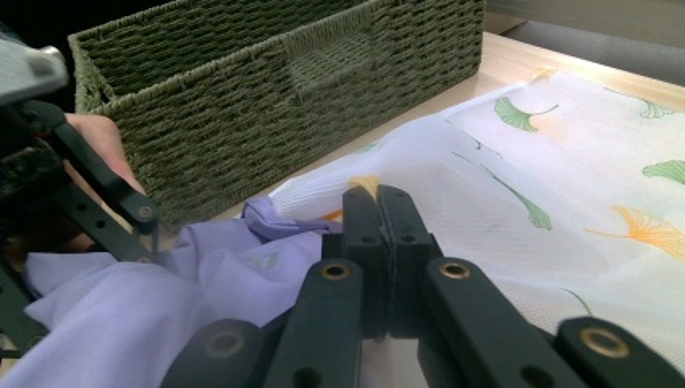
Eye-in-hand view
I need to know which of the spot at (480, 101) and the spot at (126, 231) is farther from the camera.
The spot at (480, 101).
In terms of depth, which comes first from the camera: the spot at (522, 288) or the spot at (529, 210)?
The spot at (522, 288).
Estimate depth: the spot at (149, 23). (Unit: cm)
42.4 cm.
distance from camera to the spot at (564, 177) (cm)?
27.5 cm.
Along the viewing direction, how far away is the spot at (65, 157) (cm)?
15.3 cm.
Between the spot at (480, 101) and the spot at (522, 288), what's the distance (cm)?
23.0 cm.
